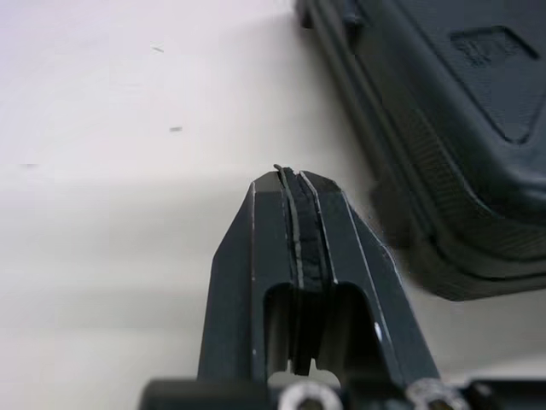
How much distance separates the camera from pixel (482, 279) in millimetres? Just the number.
97
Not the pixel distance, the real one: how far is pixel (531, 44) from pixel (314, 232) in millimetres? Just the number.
98
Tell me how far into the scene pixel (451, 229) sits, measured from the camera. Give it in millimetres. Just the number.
89
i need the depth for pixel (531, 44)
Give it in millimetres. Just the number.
103
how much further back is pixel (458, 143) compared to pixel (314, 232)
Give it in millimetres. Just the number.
20
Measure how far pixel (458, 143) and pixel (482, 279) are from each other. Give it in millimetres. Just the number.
42
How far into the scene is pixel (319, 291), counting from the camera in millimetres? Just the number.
56
